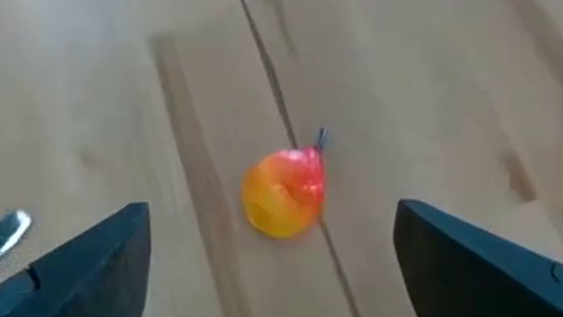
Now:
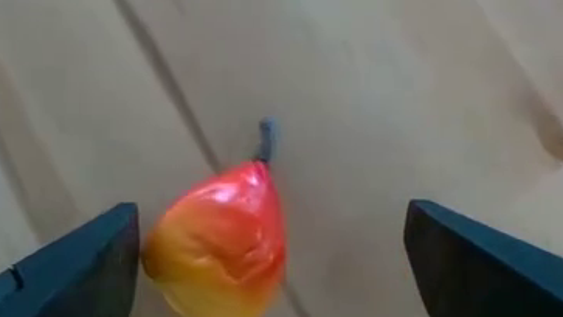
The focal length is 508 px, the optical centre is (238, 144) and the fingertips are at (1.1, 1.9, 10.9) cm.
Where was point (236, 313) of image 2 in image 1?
[288, 223]
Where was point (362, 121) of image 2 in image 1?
[388, 143]
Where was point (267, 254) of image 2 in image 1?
[313, 192]
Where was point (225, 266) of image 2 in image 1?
[289, 191]
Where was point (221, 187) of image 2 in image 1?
[294, 152]
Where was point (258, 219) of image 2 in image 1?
[311, 173]
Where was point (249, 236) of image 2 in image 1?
[305, 179]
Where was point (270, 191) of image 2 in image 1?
[320, 163]
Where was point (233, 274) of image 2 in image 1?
[293, 196]
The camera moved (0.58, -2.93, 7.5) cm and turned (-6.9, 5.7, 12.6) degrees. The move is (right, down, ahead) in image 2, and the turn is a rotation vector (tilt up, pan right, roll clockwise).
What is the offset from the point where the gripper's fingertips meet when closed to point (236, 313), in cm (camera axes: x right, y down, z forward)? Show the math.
Match in image 1: (288, 223)
Lens distortion: small
Without the rotation = (288, 223) rotated by (6.9, -5.7, -12.6) degrees = (246, 154)
Shift in y = 154 − 313 = -159 px
Pixels from centre = 154 − 144 = 10 px
Depth = (focal length × move down − pixels from centre × move ahead) / shift = (508 × (-2.93) − 10 × 7.5) / (-159) = (-1488.44 − 75) / (-159) = -1563.44 / (-159) = 9.8 cm
Right of the camera = (x − centre x) × depth / focal length = (236 − 238) × 9.8 / 508 = 0.0 cm
Down from the camera = (y − centre y) × depth / focal length = (313 − 144) × 9.8 / 508 = 3.3 cm
Offset = (right, down, depth) − fingertips = (0.0, 3.3, 9.8) − (1.1, 1.9, 10.9) = (-1.1, 1.4, -1.1) cm
Is that point where the fingertips would close? yes
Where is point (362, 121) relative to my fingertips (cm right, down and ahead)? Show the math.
Match in image 1: (388, 143)
Lens distortion: small
Without the rotation = (388, 143) rotated by (6.9, -5.7, -12.6) degrees = (326, 56)
Shift in y = 56 − 121 = -65 px
Pixels from centre = 56 − 144 = -88 px
Depth = (focal length × move down − pixels from centre × move ahead) / shift = (508 × (-2.93) − (-88) × 7.5) / (-65) = (-1488.44 − (-660)) / (-65) = -828.44 / (-65) = 12.7 cm
Right of the camera = (x − centre x) × depth / focal length = (362 − 238) × 12.7 / 508 = 3.1 cm
Down from the camera = (y − centre y) × depth / focal length = (121 − 144) × 12.7 / 508 = -0.6 cm
Offset = (right, down, depth) − fingertips = (3.1, -0.6, 12.7) − (1.1, 1.9, 10.9) = (2.0, -2.5, 1.8) cm
Is that point where the fingertips would close? no
